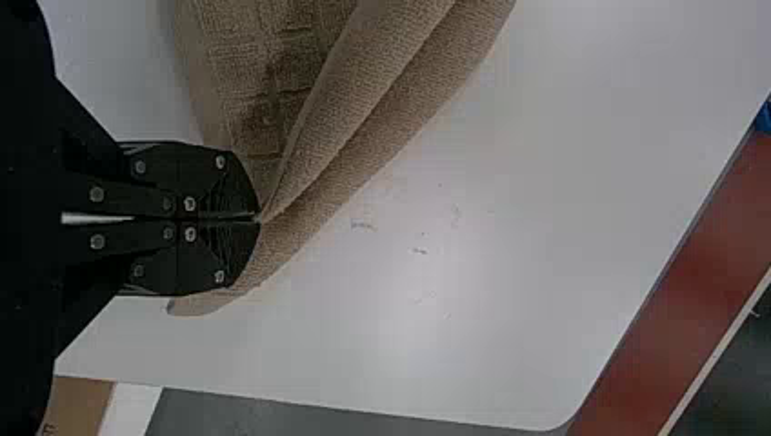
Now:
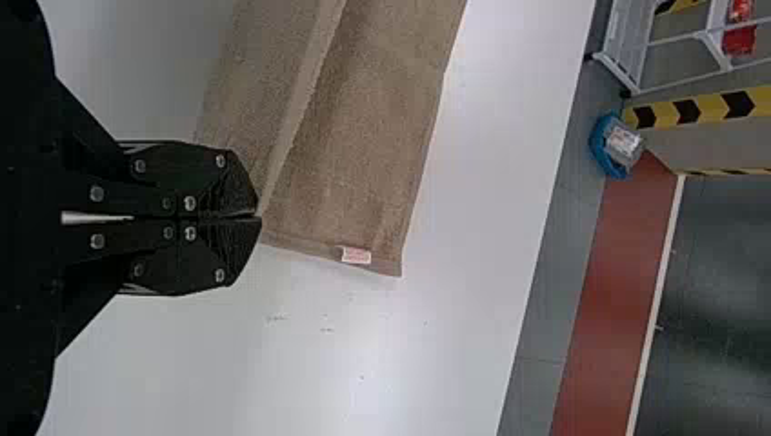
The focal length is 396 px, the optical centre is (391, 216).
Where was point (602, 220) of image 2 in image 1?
[728, 184]
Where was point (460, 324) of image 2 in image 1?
[578, 276]
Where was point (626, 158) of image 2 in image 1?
out of view
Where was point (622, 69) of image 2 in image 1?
out of view
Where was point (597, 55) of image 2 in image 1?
out of view
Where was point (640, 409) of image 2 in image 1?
[700, 389]
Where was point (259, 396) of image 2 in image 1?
[328, 313]
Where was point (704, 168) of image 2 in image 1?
out of view
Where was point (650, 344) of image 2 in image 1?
[737, 327]
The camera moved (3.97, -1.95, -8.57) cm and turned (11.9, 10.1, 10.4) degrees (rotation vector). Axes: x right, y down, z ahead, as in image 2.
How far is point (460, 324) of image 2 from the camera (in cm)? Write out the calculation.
Match in image 1: (578, 276)
Lens distortion: small
Without the rotation = (578, 276) rotated by (-11.9, -10.1, -10.4) degrees = (519, 328)
Disparity in x = 519 - 460 = 59 px
Pixels from centre = 519 - 391 = 128 px
Depth = (focal length * move right - pixels from centre * move ahead) / disparity = (396 * 3.97 - 128 * (-8.57)) / 59 = (1572.12 - (-1096.96)) / 59 = 2669.08 / 59 = 45.2 cm
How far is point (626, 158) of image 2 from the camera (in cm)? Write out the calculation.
Match in image 1: out of view, so can't triangulate
Estimated depth ≈ 197.2 cm
